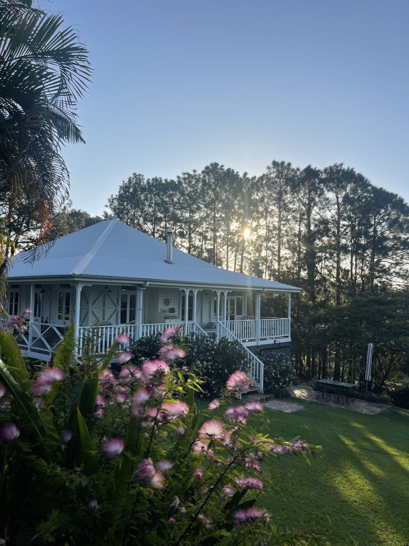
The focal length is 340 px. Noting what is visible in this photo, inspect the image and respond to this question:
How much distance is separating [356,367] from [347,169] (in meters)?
16.8

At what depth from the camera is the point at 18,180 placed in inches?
236

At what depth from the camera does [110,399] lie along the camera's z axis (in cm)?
185

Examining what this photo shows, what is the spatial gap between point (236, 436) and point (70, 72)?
304 inches

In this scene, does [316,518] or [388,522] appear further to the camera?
[388,522]

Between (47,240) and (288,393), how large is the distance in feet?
35.9

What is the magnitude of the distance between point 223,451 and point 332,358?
19.7 meters

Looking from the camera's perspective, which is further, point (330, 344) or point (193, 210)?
point (193, 210)

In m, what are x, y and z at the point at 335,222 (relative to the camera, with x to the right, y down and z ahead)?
(10.52, -4.08, 27.39)

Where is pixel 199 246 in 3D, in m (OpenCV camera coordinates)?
(-0.46, -2.62, 33.75)

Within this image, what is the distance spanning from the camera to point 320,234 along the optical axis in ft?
89.6

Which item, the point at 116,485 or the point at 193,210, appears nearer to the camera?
the point at 116,485

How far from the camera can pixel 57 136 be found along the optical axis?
720cm

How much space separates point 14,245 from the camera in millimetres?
4066

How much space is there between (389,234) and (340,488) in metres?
24.9

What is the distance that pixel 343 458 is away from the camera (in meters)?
7.03

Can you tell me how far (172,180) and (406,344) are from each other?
25.9 m

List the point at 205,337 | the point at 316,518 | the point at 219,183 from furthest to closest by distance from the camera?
the point at 219,183 → the point at 205,337 → the point at 316,518

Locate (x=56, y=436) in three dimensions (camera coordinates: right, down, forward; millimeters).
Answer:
(-731, 805, 1683)

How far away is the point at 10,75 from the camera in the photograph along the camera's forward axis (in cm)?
615

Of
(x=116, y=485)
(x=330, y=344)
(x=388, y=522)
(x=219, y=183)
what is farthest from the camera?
(x=219, y=183)

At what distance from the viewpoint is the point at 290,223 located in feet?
97.5

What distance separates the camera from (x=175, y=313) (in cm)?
1650
